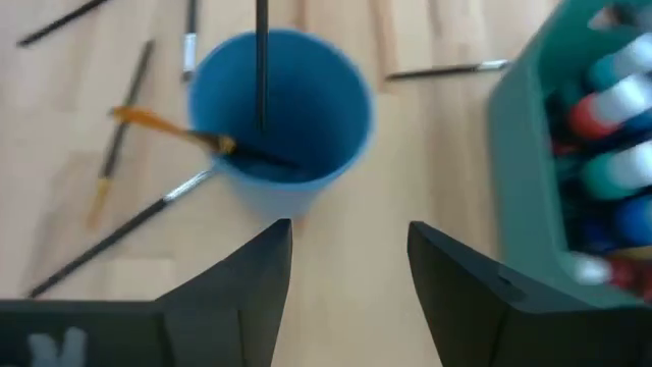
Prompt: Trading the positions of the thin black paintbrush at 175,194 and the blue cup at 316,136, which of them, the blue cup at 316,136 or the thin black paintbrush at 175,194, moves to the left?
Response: the blue cup

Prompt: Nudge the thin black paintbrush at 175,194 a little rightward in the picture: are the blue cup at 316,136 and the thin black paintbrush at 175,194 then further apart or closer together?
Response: closer together

